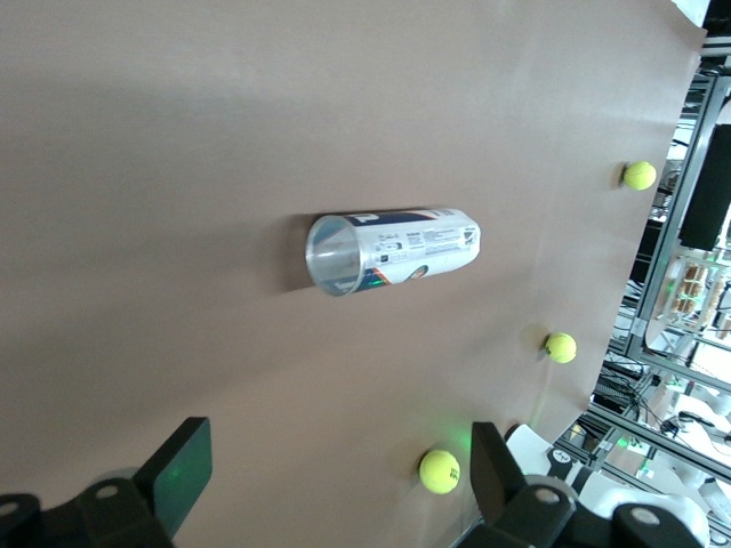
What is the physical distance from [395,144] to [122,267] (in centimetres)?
29.5

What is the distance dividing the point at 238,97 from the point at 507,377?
2.563ft

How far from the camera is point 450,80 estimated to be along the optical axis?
507 mm

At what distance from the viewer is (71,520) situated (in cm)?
10.0

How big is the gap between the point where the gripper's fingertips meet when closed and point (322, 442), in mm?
402

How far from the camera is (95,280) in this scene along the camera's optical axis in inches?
11.96

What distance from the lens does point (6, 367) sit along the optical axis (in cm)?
28.2

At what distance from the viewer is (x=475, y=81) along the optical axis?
54.2 centimetres

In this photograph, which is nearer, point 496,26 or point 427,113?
point 427,113

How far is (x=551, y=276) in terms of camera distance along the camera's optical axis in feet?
3.039

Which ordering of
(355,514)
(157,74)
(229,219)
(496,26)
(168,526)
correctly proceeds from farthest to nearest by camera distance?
(355,514) → (496,26) → (229,219) → (157,74) → (168,526)

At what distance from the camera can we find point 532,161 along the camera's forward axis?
0.713 m

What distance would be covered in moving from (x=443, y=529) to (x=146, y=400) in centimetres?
78.1

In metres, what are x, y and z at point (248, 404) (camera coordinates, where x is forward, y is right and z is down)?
(0.437, -0.119, 0.124)

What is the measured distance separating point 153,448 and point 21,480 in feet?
0.294

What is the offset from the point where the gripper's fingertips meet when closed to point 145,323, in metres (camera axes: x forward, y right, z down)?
(0.174, -0.161, -0.028)

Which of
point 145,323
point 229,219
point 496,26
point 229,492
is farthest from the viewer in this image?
point 496,26

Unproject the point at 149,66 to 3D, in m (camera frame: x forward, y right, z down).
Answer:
(0.287, -0.144, -0.139)

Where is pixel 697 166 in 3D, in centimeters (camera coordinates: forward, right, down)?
(176.9, 132.4, -45.5)

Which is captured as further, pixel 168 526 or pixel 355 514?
pixel 355 514

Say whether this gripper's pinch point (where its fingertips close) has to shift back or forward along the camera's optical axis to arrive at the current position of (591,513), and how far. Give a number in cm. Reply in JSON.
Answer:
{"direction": "back", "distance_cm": 5.8}

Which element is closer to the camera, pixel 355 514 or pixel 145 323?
pixel 145 323

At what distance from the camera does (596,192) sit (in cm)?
97.4

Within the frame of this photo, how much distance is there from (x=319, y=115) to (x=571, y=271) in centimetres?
81.3

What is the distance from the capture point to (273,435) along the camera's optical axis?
475mm

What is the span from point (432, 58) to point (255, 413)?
418 mm

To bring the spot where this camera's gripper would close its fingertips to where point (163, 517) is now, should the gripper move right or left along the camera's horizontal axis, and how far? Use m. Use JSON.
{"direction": "left", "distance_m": 0.045}
